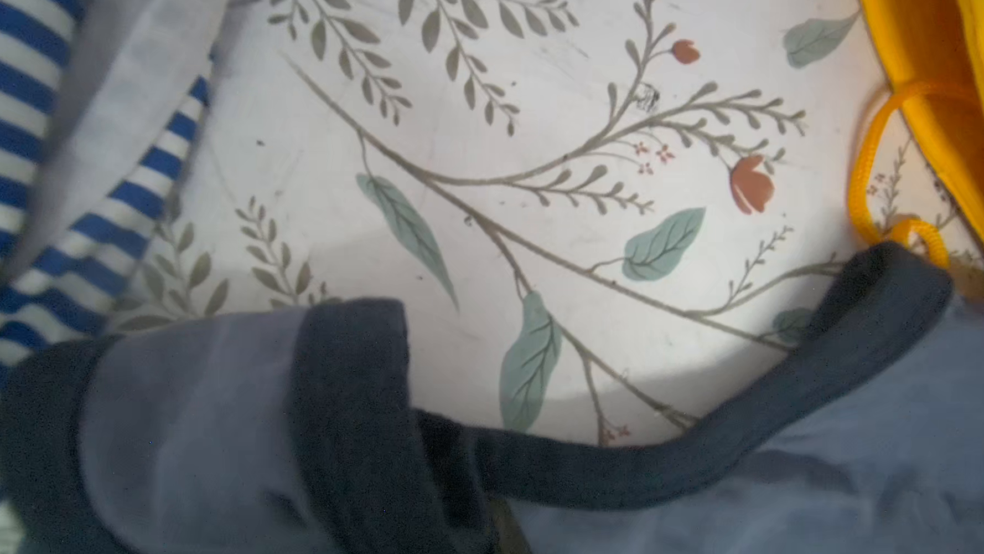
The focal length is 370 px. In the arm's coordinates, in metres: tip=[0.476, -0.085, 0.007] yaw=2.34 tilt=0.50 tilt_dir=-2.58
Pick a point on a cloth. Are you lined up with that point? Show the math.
Cloth: at (808, 519)
Spot straight below the gripper: (452, 511)
Gap right in the image ~ 0.102 m
Gap up in the image ~ -0.005 m
Image right, in the arm's axes = (cos(yaw), sin(yaw)) = (cos(2.34), sin(2.34)) = (-0.696, 0.718)
Image up, in the arm's axes = (-sin(yaw), cos(yaw)) = (-0.718, -0.696)
Move = gap right * image right + gap up * image up = 0.102 * (-0.696, 0.718) + (-0.005) * (-0.718, -0.696) = (-0.067, 0.077) m
Goal = tip + move = (0.476, -0.085) + (-0.067, 0.077) = (0.409, -0.008) m
Length of the move = sqrt((-0.067)**2 + 0.077**2) = 0.102 m
Lined up (within 0.02 m)? 0.102 >= 0.02, so no
